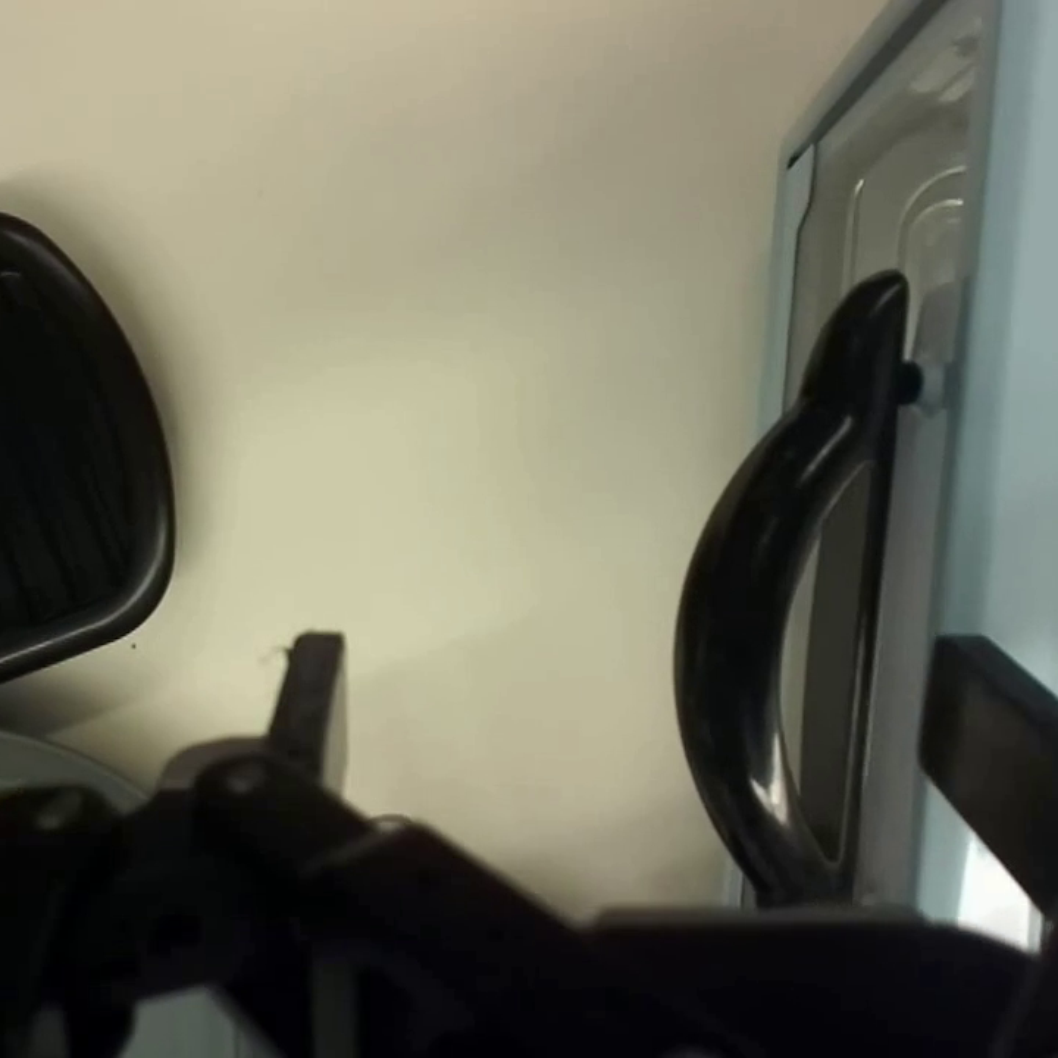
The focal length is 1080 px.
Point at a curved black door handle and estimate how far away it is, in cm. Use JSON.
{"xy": [832, 435], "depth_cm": 19.1}
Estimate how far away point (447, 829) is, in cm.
39.6
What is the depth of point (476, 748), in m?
0.393
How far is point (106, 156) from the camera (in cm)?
39.0
